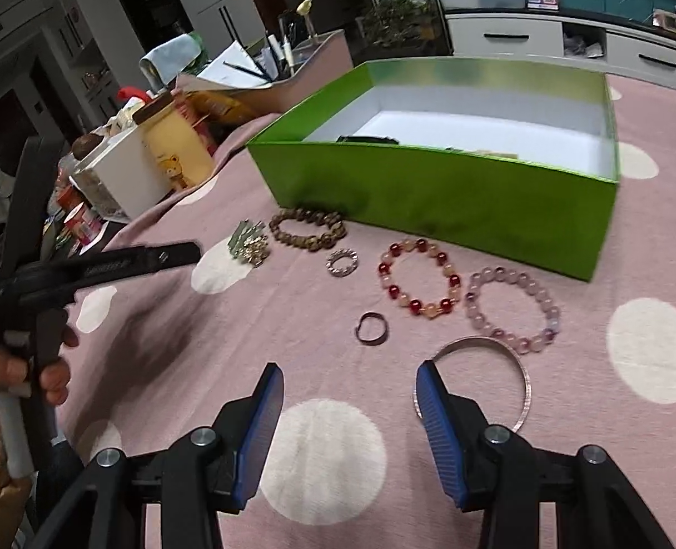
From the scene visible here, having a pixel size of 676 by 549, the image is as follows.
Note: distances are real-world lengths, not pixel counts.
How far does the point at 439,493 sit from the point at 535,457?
0.280 ft

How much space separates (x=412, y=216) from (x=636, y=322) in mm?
162

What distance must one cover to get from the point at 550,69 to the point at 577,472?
33.4cm

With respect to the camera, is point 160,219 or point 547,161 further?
point 160,219

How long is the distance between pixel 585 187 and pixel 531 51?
1772 mm

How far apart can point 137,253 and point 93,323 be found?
0.22m

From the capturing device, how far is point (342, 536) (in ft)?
0.41

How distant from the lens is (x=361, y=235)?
0.26 m

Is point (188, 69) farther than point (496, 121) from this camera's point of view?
Yes

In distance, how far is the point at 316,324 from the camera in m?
0.21

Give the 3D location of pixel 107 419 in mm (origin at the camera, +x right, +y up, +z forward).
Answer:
(-191, -117, 215)

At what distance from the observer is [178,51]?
0.53 m

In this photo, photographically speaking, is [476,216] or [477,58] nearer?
[476,216]

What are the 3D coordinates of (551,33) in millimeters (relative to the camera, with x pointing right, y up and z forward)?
(1018, 1191, 1103)

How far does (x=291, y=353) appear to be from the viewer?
0.677 ft

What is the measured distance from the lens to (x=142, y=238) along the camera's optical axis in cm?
39.4

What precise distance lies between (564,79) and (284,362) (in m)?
0.34

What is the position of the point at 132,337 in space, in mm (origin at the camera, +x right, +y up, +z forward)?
(-190, -56, 270)

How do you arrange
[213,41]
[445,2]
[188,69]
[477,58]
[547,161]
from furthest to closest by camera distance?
[213,41]
[445,2]
[188,69]
[477,58]
[547,161]

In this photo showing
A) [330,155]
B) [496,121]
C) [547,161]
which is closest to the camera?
[330,155]

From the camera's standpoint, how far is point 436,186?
0.630 feet

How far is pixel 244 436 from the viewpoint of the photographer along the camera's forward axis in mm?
79

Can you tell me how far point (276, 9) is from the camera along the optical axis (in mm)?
2076
